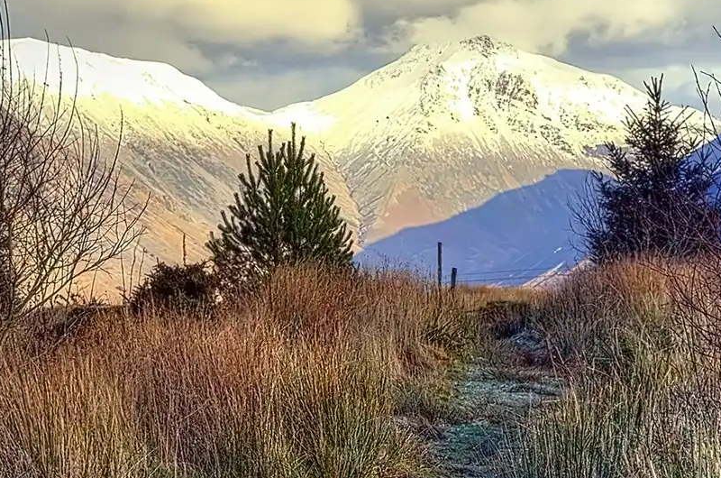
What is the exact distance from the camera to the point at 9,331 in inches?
366

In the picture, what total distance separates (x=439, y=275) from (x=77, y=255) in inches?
386

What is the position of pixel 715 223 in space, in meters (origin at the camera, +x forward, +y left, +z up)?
(7.74, -2.26, 0.11)

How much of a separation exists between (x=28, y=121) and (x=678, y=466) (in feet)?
21.1

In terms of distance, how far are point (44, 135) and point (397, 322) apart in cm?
644

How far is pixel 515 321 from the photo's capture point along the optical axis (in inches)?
839

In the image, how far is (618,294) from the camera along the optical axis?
1591 centimetres

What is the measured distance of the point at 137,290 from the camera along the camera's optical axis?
52.5 feet

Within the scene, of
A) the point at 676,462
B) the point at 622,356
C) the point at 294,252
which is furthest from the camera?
the point at 294,252

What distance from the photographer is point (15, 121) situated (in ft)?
32.2

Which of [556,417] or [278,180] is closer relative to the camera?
[556,417]

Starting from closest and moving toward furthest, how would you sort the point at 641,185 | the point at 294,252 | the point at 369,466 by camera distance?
1. the point at 369,466
2. the point at 294,252
3. the point at 641,185

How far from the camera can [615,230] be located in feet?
93.7

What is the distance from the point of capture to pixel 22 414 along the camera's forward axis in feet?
25.4

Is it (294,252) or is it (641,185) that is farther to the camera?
(641,185)

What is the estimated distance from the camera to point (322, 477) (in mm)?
8642

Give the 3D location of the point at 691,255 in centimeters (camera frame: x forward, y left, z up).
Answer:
(986, -269, -13)

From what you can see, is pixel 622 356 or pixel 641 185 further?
pixel 641 185

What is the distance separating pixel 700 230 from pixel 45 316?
5282 mm

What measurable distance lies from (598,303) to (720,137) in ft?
28.3

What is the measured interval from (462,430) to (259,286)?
4826mm

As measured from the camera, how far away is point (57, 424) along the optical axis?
755 centimetres

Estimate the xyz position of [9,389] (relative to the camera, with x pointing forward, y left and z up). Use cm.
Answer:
(803, 232, -99)
